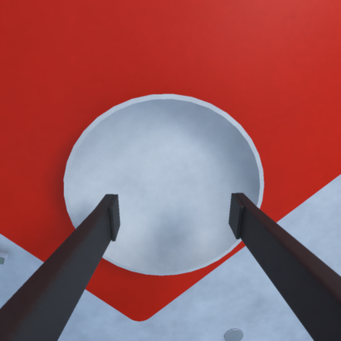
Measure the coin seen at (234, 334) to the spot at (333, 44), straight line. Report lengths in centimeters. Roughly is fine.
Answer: 30 cm
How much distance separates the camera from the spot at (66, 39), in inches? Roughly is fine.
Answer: 6 in
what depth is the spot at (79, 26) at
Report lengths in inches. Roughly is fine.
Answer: 6 in
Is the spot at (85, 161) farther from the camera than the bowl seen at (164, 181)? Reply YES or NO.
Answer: NO
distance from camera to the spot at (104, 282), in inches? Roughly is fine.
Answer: 9 in
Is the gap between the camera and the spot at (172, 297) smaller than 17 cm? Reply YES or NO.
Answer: NO
